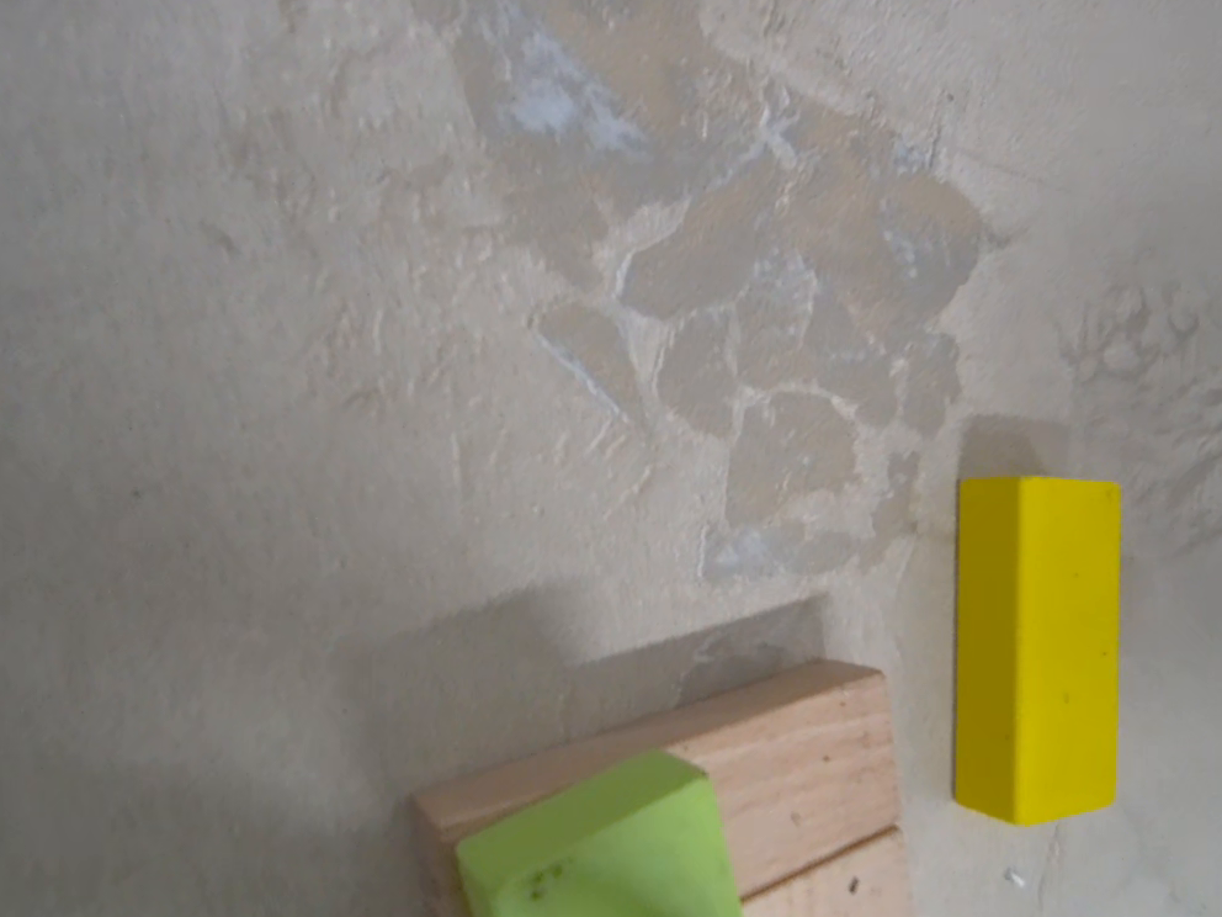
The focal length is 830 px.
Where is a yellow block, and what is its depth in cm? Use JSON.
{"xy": [1035, 526], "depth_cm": 15.3}
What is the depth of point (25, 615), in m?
0.093
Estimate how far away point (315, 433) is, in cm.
10.7
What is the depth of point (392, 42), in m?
0.111
